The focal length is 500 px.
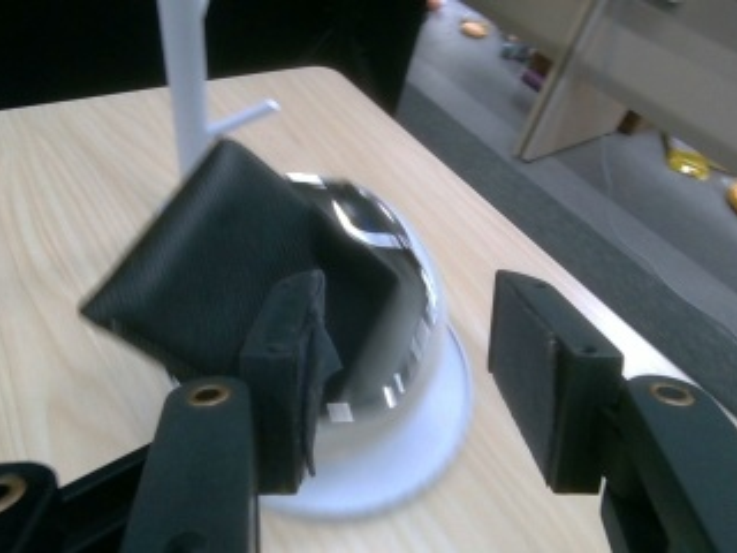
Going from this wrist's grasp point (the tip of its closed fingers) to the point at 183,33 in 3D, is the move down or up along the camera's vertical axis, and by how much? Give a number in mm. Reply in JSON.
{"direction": "up", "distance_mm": 133}

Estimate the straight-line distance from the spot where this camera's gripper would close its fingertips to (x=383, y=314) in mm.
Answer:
87

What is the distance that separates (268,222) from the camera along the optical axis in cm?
17.8

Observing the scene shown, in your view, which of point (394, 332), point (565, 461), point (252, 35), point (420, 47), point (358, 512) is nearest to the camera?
point (565, 461)

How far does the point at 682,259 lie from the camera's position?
1571 mm

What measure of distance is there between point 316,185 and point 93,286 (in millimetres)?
174

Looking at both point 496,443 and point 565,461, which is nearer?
point 565,461

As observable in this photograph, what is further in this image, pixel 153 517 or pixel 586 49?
pixel 586 49

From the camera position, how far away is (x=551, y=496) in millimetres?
276

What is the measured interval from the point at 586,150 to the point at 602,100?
0.629 ft

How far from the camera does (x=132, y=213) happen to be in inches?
13.91

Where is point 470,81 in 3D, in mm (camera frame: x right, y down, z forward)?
(430, -816, 2099)

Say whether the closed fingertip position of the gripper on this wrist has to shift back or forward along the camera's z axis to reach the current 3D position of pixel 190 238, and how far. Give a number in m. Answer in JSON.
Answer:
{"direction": "forward", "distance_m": 0.050}

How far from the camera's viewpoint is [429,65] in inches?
83.57

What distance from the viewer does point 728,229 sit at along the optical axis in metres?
1.734

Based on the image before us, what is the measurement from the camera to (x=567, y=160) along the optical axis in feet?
6.015

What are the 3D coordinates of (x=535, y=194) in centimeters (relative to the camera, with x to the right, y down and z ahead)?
(54.7, -26.8, 164.4)

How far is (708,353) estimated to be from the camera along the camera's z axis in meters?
1.321

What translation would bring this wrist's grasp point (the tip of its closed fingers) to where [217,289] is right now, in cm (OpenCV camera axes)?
(-5.7, -0.2, 5.2)

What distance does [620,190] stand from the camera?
1.771m

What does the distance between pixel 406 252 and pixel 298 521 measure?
14.1 centimetres

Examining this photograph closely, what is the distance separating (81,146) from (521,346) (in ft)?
1.336

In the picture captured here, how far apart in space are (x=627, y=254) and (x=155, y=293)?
1.627 meters

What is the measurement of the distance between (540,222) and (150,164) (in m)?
1.358

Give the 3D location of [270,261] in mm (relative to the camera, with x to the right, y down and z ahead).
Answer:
(-34, -5, 176)

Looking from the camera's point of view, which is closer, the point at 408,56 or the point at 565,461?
the point at 565,461

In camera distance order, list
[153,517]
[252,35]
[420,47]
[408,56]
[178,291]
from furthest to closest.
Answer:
[420,47] → [408,56] → [252,35] → [178,291] → [153,517]
